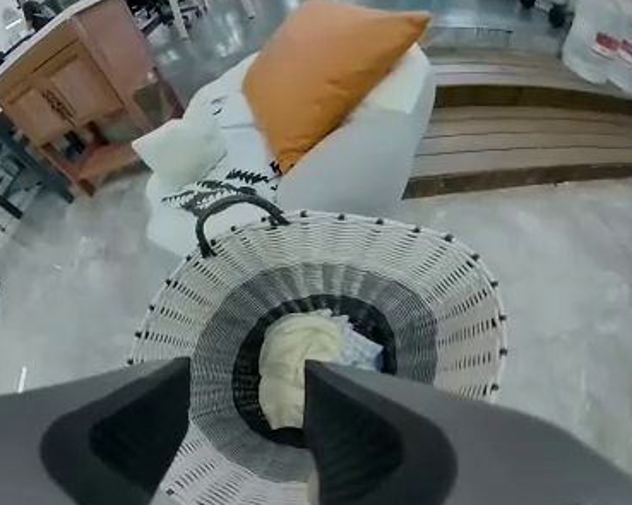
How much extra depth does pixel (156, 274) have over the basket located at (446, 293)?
About 0.430 m.

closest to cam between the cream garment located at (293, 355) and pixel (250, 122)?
The cream garment located at (293, 355).

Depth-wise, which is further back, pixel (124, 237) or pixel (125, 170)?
Pixel (125, 170).

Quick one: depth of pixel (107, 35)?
About 0.515 m.

